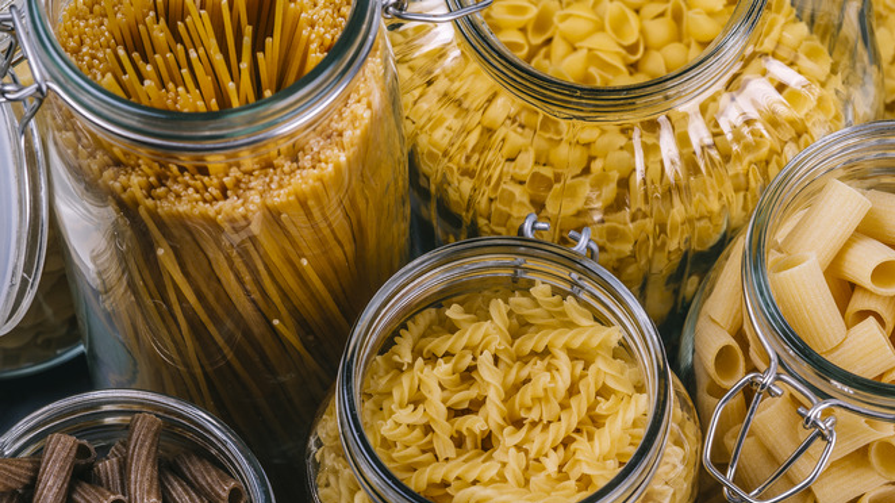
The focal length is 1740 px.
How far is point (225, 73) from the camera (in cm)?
51.3
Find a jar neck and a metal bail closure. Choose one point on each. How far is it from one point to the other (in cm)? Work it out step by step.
Jar neck: at (475, 279), depth ≈ 56.9 cm
Metal bail closure: at (801, 452), depth ≈ 54.0 cm
Gap across the image ≈ 11.6 cm
Depth gap = 56.9 - 54.0 = 2.9 cm
Total distance = sqrt(gap across the image^2 + depth gap^2) = sqrt(11.6^2 + 2.9^2) = 12.0 cm
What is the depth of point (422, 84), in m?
0.610
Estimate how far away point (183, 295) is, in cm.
54.1
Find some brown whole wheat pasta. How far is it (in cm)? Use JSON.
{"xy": [50, 491], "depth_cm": 53.2}
